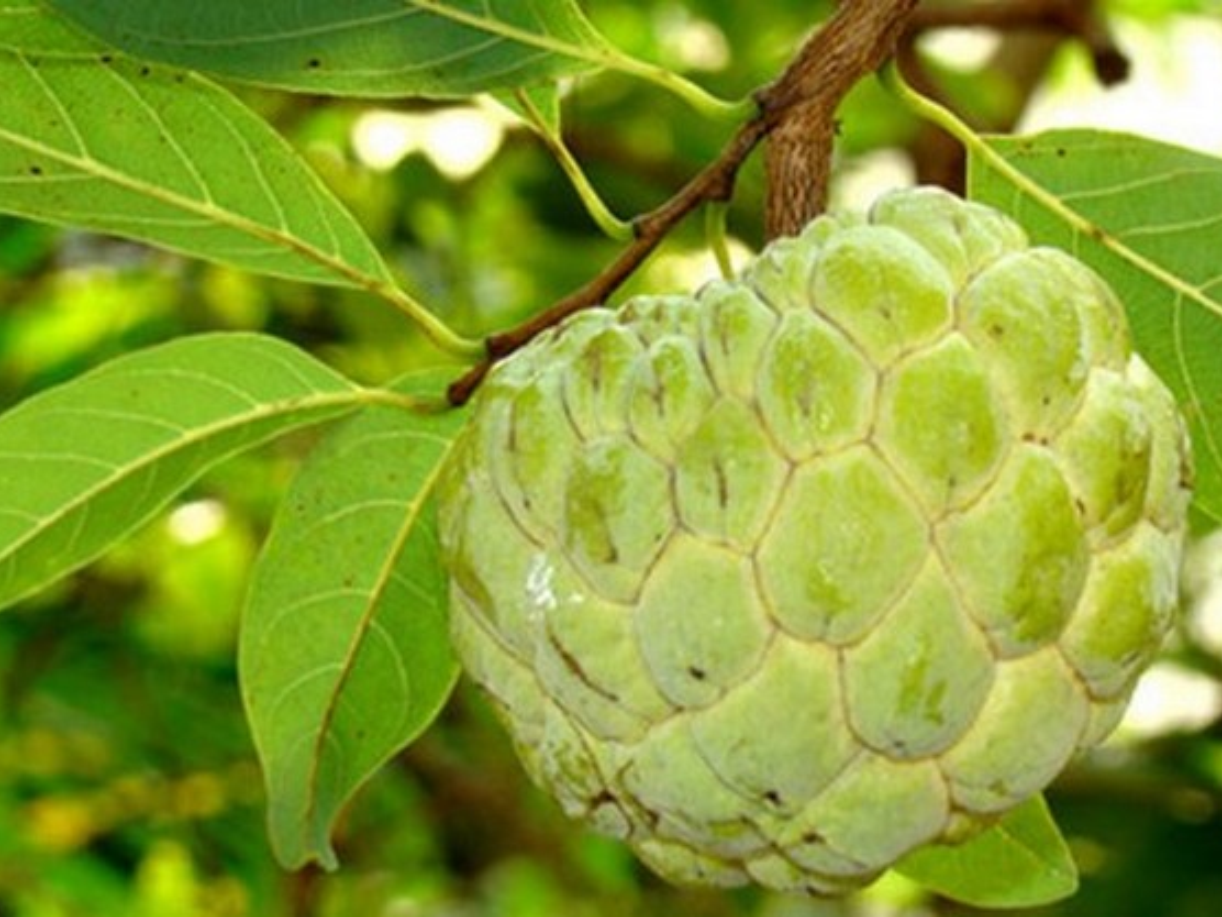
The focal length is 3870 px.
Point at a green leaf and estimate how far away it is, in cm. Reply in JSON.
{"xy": [346, 621], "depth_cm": 48.5}
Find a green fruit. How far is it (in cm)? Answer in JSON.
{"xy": [823, 546], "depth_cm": 40.2}
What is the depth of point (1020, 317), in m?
0.415
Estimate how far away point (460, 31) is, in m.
0.464
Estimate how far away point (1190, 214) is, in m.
0.475
